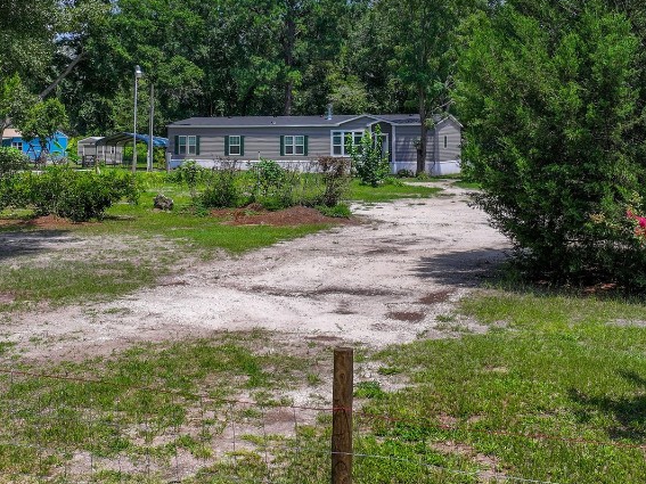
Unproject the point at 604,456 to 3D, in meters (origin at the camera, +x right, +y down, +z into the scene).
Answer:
(1.79, 1.35, 4.35)

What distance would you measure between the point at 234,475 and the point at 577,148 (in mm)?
7023

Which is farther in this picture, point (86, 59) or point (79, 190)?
point (86, 59)

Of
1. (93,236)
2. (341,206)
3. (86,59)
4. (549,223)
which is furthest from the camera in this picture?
(86,59)

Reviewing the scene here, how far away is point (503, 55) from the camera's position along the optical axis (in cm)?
968

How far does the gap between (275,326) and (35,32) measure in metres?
9.64

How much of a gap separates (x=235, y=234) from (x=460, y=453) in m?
12.0

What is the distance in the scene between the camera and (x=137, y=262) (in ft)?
39.2

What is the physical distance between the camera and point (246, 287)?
9988 mm

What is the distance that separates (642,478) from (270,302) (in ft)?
18.4

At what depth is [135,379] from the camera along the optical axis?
5.68 meters

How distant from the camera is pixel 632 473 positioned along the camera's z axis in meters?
4.14

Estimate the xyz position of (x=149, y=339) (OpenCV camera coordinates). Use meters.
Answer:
(-1.86, 1.03, 7.01)

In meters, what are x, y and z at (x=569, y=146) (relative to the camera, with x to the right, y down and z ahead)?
(3.44, -1.36, 9.06)

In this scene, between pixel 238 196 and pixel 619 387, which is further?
pixel 238 196

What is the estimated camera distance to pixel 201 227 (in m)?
17.1

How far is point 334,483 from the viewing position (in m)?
2.76

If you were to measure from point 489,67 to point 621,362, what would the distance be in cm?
498

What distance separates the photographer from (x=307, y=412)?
5.07 metres

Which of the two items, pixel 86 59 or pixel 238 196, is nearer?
pixel 238 196

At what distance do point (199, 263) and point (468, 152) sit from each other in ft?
17.4

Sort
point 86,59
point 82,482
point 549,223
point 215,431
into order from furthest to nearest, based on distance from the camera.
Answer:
point 86,59 > point 549,223 > point 215,431 > point 82,482

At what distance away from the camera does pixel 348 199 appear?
82.0ft
